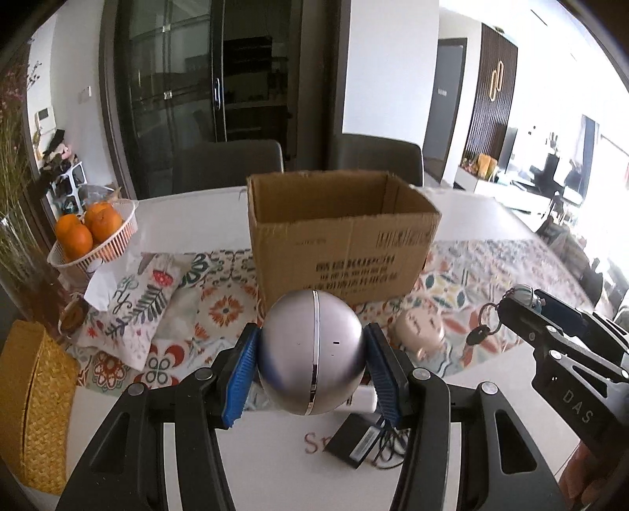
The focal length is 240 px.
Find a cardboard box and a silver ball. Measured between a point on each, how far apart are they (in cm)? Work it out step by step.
Cardboard box: at (346, 252), depth ~ 26.8 cm
Silver ball: at (311, 354), depth ~ 9.5 cm
Offset across the image ~ 6.6 cm
Depth offset = 26.8 - 9.5 = 17.3 cm
Distance = sqrt(offset across the image**2 + depth offset**2) = sqrt(6.6**2 + 17.3**2) = 18.5 cm
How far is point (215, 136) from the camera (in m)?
1.290
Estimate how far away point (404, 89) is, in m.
1.121
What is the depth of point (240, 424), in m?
0.221
